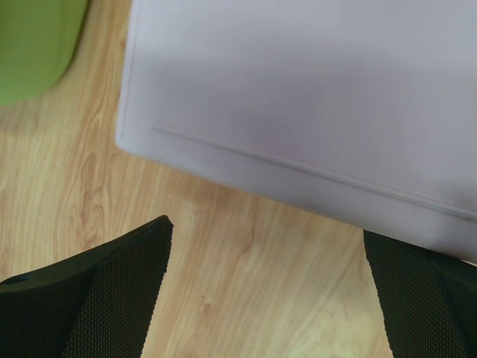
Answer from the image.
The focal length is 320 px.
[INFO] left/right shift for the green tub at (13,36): 12.7 cm to the left
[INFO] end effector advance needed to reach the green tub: 7.2 cm
